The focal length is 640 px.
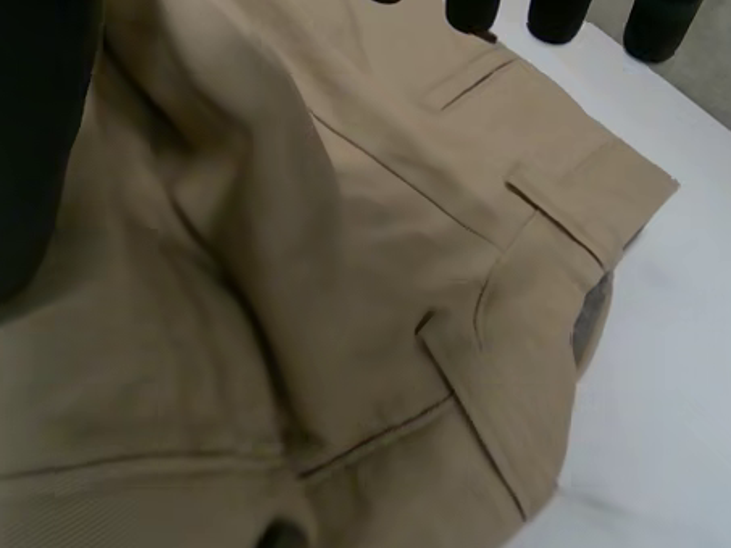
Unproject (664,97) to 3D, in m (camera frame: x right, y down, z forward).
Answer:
(0.273, -0.162, 0.576)

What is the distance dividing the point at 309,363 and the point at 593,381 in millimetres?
122

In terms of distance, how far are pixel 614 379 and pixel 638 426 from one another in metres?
0.021

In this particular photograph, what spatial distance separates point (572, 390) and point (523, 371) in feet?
0.074

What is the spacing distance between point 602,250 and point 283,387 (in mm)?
183

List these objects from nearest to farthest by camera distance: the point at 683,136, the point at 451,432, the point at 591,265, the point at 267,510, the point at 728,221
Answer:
the point at 267,510 → the point at 451,432 → the point at 591,265 → the point at 728,221 → the point at 683,136

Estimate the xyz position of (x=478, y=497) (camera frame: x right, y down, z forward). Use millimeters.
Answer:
(34, 67, 195)

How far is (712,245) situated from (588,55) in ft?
0.825

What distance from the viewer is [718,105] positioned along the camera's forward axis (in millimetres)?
598

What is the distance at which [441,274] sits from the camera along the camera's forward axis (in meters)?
0.248

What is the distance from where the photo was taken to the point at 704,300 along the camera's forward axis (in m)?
0.336

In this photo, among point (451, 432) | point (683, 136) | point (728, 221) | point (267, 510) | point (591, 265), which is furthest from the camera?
point (683, 136)

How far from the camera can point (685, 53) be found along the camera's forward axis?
604 mm

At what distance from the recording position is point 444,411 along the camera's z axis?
0.210 m

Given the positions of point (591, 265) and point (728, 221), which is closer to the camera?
point (591, 265)

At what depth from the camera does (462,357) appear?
0.226 meters

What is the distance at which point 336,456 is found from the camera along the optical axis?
186mm

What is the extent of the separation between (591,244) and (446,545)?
17.3cm

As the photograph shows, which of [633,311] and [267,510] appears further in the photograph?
[633,311]

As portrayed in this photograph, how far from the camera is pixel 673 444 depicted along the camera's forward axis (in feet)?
0.814

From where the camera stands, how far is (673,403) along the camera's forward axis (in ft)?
0.871

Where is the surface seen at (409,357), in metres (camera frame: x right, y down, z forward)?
(0.015, 0.028, 0.217)

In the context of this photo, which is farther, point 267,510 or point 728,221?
point 728,221
